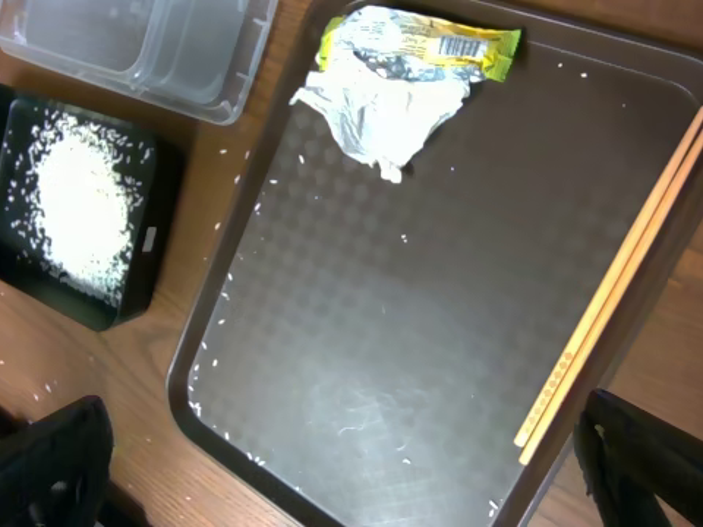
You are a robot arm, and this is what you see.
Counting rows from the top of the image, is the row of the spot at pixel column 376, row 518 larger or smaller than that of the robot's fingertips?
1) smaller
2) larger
2
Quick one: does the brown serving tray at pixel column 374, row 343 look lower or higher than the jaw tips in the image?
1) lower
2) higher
2
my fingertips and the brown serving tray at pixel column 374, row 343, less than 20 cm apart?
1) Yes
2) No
2
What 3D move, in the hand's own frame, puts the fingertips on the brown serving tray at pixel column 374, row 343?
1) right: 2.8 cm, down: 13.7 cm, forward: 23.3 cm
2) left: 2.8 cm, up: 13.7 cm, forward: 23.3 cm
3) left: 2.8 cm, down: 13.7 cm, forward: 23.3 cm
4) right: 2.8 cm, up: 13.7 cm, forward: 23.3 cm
1
